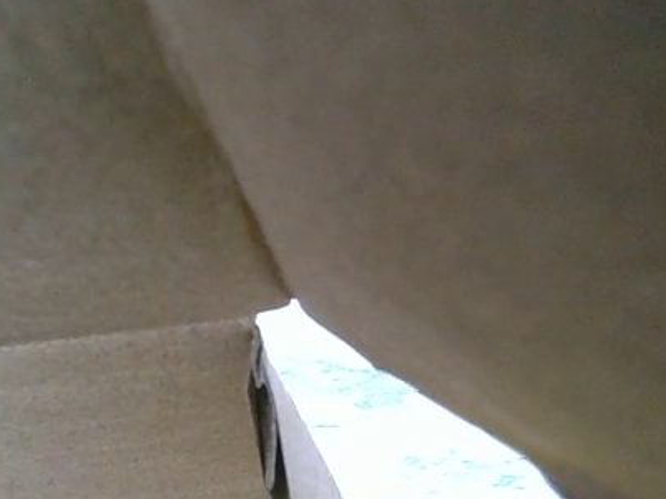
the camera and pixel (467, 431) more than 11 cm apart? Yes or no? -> yes
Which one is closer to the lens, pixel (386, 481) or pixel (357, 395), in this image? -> pixel (386, 481)
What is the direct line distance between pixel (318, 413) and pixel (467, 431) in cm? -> 6.9
